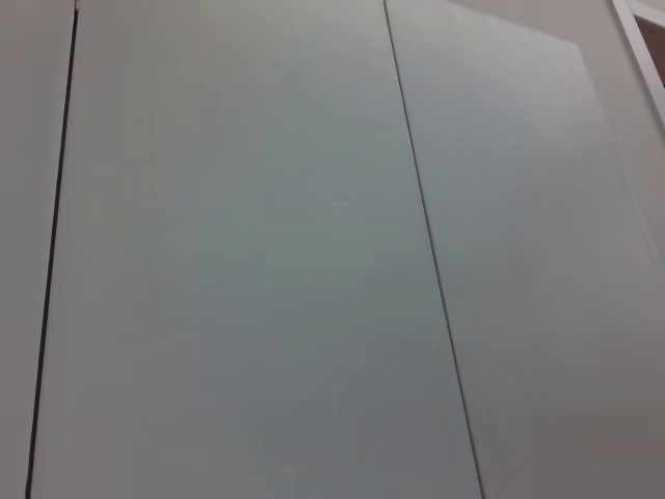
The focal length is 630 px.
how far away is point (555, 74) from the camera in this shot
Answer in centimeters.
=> Estimated at 108.3 centimeters.
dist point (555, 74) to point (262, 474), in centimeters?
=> I get 85.4 centimeters.
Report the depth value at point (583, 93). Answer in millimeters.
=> It's 1100 millimeters away.
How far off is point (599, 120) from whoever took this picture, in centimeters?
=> I'd say 108.5 centimeters.
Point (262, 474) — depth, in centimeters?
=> 53.3 centimeters or so.
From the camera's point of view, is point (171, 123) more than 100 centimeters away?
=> no
